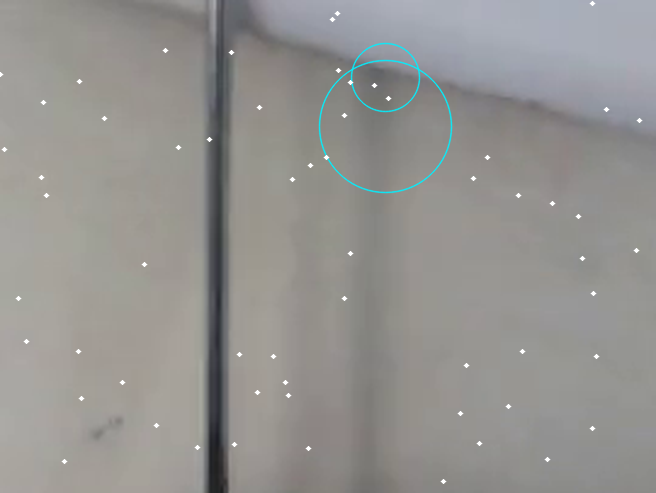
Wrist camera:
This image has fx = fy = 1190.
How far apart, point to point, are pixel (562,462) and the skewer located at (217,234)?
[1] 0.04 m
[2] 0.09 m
1
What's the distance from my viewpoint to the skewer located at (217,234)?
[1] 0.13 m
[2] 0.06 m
1
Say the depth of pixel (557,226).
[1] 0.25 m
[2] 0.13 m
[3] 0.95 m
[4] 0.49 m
2
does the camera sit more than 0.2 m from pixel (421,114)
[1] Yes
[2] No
2
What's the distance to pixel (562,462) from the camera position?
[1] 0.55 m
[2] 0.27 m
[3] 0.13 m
3
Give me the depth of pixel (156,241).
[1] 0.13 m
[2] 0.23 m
1
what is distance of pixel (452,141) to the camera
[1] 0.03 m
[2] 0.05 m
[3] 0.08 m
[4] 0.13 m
4
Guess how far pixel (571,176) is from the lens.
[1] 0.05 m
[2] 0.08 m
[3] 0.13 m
3
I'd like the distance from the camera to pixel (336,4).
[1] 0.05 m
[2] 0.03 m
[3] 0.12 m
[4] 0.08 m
3
